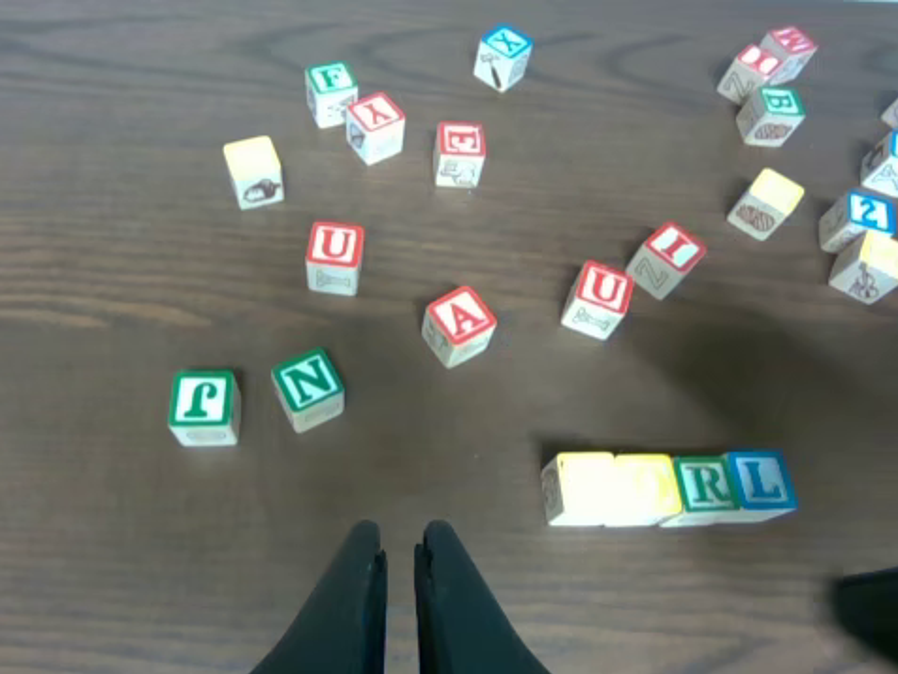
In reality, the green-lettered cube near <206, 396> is 3.4 centimeters wide.
